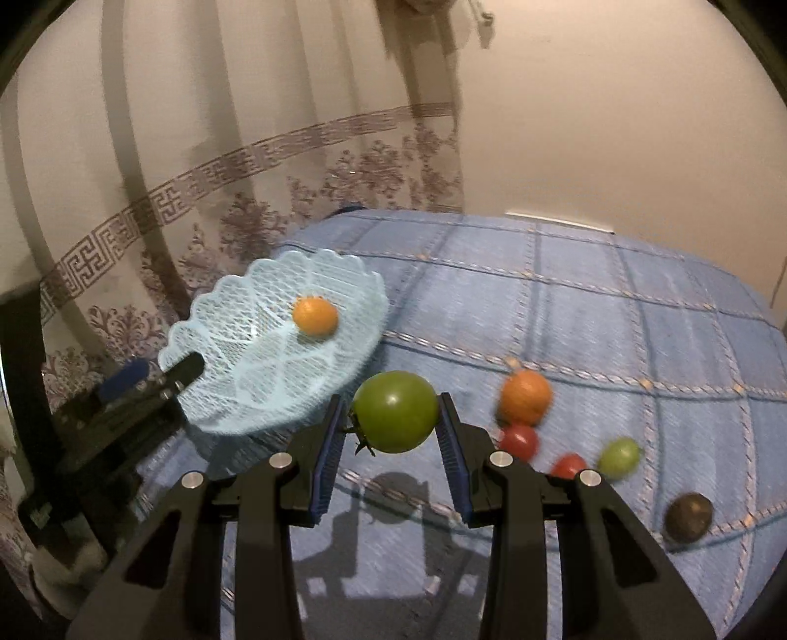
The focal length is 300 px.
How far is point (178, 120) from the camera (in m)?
0.26
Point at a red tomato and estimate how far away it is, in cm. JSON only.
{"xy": [520, 438], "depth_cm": 16.5}
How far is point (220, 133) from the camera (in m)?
0.34
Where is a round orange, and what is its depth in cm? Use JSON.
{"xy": [315, 316], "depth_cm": 26.7}
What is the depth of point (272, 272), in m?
0.32
